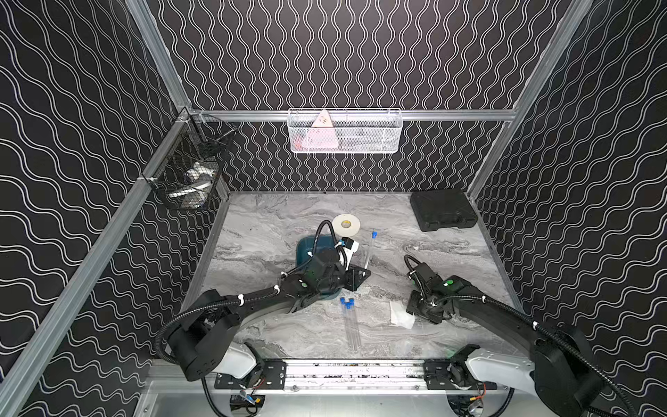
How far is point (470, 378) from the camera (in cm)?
65.2
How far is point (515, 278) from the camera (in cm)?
97.6
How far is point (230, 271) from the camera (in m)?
0.98
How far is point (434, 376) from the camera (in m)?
0.75
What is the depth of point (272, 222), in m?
1.13
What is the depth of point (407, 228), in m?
1.11
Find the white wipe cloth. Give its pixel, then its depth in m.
(398, 316), 0.849 m
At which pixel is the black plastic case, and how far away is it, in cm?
(435, 209), 109.8 cm
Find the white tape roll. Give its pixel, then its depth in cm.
(344, 225), 110.9 cm
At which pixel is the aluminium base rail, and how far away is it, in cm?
(253, 374), 65.2 cm
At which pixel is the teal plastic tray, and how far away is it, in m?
(305, 244), 0.986 m
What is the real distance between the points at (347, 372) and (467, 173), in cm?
96.9
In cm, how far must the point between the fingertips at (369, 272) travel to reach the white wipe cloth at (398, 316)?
18.8
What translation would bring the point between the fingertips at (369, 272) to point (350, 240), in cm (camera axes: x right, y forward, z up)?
-6.1, -5.1, 10.2
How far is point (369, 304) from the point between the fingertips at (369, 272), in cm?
16.0
